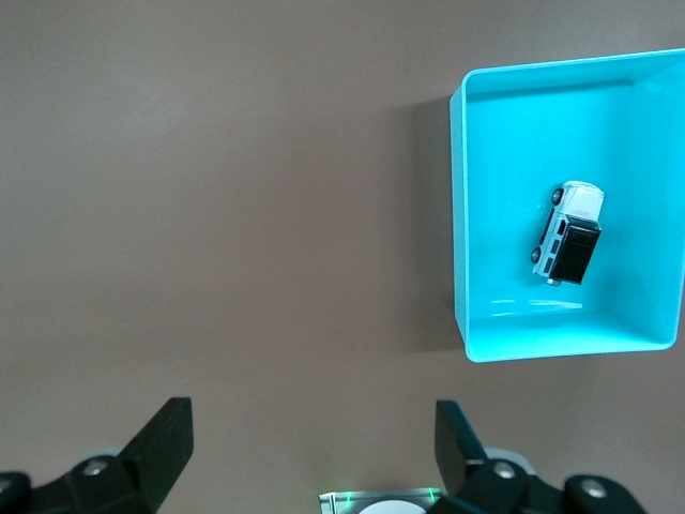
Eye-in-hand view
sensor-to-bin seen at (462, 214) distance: 18.2 in.
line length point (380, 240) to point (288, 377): 9.6 in.
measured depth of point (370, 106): 20.1 in.
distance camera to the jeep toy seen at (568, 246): 19.5 in.
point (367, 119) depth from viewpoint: 20.2 in.
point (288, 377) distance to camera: 23.8 in.
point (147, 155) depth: 20.9 in.
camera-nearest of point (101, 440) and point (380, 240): Point (380, 240).
